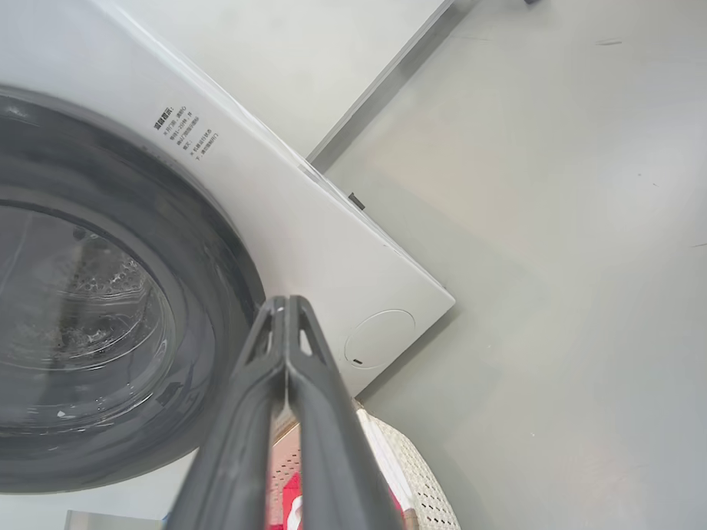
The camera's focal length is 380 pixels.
Check whether the distance from the camera to pixel x=160, y=432 is below 0.9 m. -> yes
Pixel x=91, y=85 vs pixel x=535, y=173, which is nearer the lens? -> pixel x=91, y=85
Camera distance of pixel x=12, y=332? -> approximately 0.375 m
How far back from the lens is pixel x=32, y=45? -> approximately 0.258 m
Give the depth of pixel x=579, y=393 relative to the camera. -> approximately 0.448 m
Tell me the distance from the viewpoint to pixel x=67, y=423. -> approximately 0.421 m
